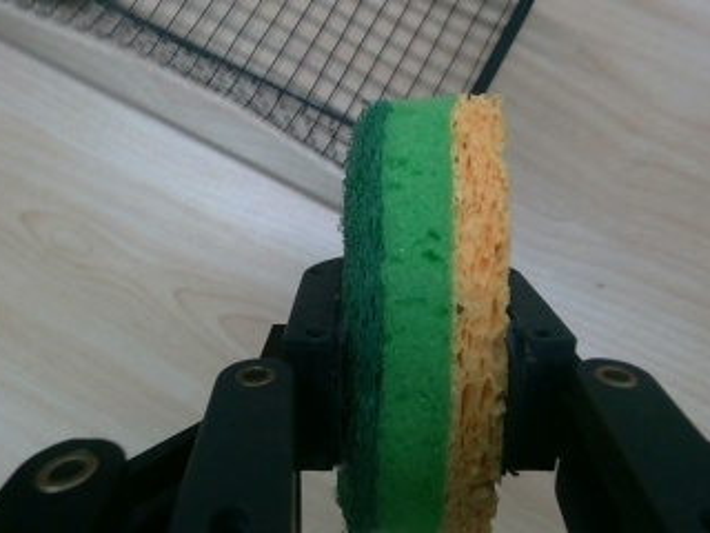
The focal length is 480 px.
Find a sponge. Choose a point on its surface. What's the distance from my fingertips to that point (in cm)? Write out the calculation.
Where the fingertips would meet: pixel (405, 294), depth ≈ 11.2 cm
Sponge: pixel (424, 216), depth ≈ 7.6 cm
Ahead = object depth - fingertip depth = 7.6 - 11.2 = -3.6 cm
Right of the fingertips ≈ 0.0 cm
Down from the fingertips ≈ -1.4 cm
Total distance = sqrt(ahead^2 + right^2 + down^2) = sqrt((-3.6)^2 + 0.0^2 + (-1.4)^2) = 3.9 cm
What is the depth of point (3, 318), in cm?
25.6
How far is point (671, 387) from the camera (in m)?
0.243
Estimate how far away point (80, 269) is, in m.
0.259
